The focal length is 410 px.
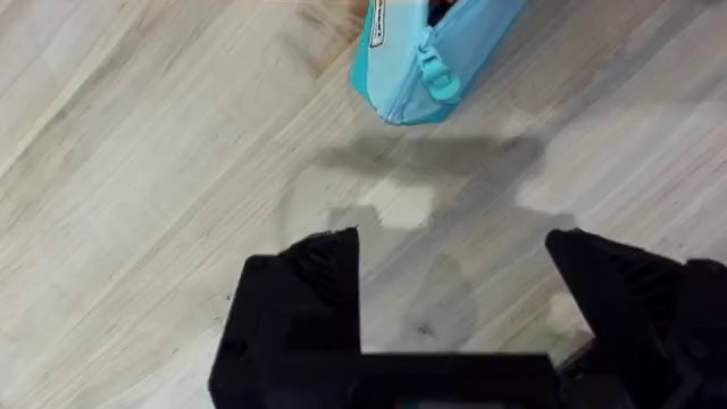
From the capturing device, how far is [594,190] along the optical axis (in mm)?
303

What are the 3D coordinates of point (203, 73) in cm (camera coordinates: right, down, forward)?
(-12.4, -10.8, 32.9)

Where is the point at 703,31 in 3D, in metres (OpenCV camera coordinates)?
(0.238, -0.123, 0.287)

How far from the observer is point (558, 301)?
1.022ft

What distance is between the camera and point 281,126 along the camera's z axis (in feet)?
1.067

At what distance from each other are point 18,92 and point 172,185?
0.156m

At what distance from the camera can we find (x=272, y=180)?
32.9cm

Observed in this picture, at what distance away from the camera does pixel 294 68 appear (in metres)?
0.321

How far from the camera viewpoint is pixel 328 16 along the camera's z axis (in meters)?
0.315

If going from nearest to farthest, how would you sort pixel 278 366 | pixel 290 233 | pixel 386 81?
1. pixel 278 366
2. pixel 386 81
3. pixel 290 233

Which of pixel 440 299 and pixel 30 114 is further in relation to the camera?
pixel 30 114

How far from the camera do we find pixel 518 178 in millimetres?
308

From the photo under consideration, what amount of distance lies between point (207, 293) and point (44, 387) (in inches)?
7.05

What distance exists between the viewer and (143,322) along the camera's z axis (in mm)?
351

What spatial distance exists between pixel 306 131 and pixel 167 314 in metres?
0.193

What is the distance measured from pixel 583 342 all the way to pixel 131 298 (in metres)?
0.366

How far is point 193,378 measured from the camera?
350 mm

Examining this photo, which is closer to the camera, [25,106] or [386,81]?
[386,81]

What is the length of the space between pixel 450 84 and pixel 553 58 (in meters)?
0.114

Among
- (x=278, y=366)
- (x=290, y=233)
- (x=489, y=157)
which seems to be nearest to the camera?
(x=278, y=366)

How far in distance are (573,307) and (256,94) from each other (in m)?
0.292

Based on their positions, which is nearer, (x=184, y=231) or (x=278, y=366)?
(x=278, y=366)

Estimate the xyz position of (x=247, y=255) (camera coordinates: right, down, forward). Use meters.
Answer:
(-0.092, 0.038, 0.336)
